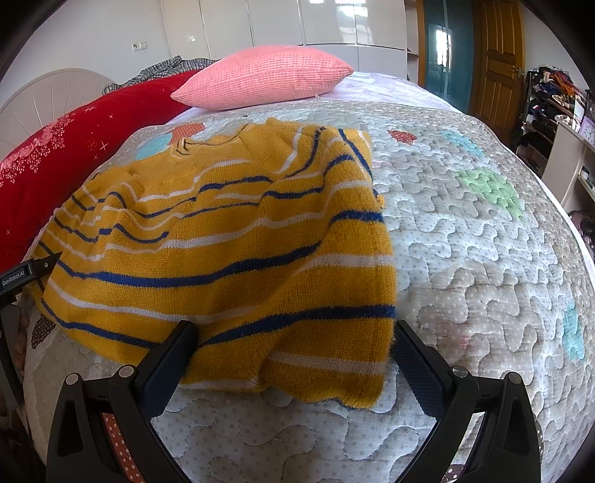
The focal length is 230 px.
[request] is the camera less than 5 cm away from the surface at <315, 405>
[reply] No
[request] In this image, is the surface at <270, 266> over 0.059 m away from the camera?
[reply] Yes
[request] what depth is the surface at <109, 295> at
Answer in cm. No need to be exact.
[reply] Somewhere near 10 cm.
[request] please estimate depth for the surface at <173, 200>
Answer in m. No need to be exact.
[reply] I'd estimate 0.16 m.
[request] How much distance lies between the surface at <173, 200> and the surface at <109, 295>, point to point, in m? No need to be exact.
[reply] About 0.09 m apart.
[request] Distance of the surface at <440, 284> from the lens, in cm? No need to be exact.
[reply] 11 cm from the camera.
